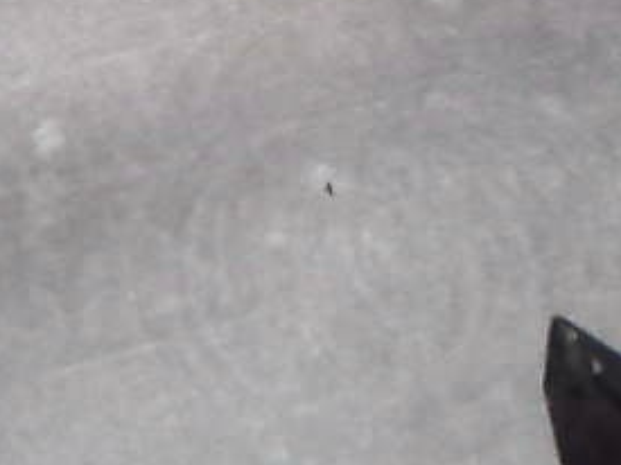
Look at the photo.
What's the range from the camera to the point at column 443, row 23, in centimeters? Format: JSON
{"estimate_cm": 31.2}
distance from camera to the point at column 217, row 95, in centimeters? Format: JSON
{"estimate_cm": 29.5}
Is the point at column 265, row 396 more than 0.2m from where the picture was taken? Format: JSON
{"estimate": true}
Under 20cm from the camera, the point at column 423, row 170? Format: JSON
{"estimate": false}
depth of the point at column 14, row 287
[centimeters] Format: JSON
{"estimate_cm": 27.5}
